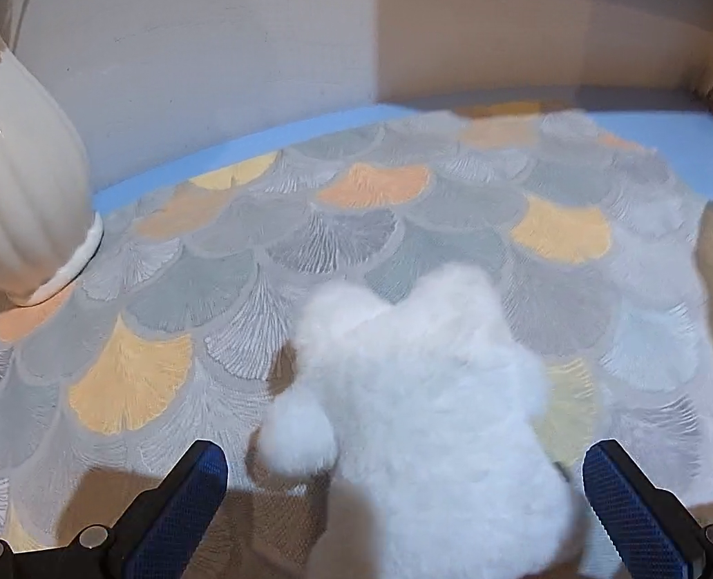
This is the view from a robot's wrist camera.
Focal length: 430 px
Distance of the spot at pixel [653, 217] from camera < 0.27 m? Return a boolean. true
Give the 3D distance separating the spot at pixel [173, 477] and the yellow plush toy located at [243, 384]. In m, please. not visible
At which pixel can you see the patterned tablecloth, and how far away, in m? [231, 261], 0.181 m
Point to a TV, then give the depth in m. not in view
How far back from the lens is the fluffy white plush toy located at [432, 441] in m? 0.091 m
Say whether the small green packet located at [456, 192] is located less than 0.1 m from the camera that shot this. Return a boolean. not in view
